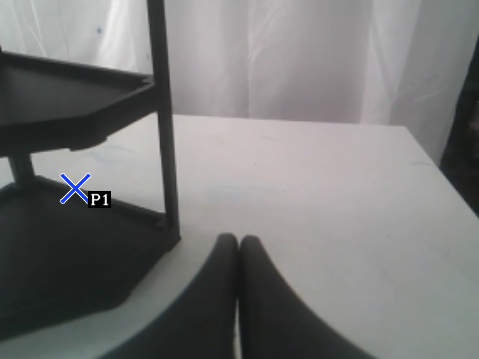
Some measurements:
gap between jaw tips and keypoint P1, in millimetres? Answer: 394 millimeters.
